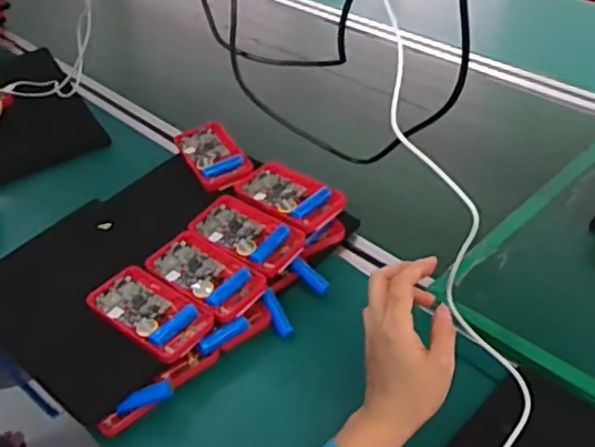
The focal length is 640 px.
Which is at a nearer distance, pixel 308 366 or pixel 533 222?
pixel 308 366

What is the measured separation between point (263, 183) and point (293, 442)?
0.283m

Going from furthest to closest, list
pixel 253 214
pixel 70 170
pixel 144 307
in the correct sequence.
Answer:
pixel 70 170 > pixel 253 214 > pixel 144 307

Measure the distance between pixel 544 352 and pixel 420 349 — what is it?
0.543 feet

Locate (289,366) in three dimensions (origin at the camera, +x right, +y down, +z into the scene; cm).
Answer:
(-0.8, 13.8, 61.8)

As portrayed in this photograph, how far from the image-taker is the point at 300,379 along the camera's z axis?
2.024 ft

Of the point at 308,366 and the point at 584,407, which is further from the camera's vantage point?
the point at 308,366

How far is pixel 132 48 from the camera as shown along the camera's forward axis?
1.653 metres

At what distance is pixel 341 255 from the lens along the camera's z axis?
2.341 feet

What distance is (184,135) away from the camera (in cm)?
81.9

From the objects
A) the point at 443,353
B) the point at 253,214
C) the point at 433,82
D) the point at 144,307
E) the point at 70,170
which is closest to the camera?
the point at 443,353

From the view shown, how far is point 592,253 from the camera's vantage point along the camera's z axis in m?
0.661

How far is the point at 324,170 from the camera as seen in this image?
953 mm

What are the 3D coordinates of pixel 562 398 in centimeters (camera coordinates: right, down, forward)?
(21.5, 14.2, 52.3)

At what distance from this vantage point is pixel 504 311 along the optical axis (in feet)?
2.037

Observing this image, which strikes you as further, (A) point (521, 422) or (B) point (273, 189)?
(B) point (273, 189)

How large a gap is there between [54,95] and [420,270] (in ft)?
2.221

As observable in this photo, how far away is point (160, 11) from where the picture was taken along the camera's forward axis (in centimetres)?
163.5

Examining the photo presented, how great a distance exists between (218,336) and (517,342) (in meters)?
0.271

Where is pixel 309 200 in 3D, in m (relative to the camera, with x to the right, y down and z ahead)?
(0.013, -0.024, 0.677)

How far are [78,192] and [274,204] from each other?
32.2 cm

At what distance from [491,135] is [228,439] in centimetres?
65.9

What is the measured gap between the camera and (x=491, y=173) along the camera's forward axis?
1.034 meters
